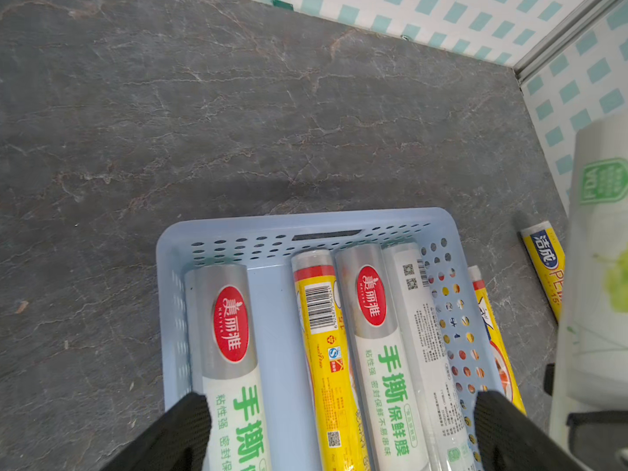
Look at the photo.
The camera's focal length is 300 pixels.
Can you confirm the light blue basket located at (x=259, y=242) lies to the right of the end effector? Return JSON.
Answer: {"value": false}
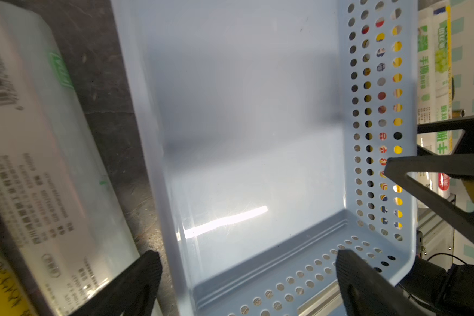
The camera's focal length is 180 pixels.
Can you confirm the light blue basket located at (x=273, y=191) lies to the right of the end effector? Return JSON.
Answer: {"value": true}
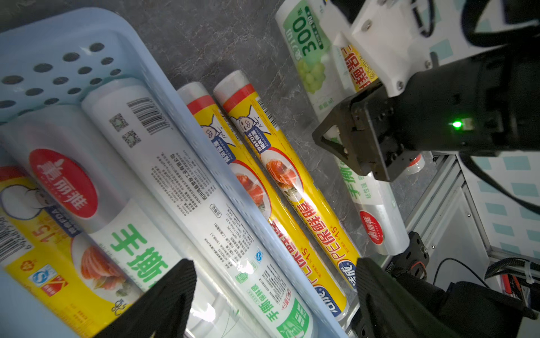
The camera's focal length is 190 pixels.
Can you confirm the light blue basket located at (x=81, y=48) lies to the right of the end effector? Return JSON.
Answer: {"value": false}
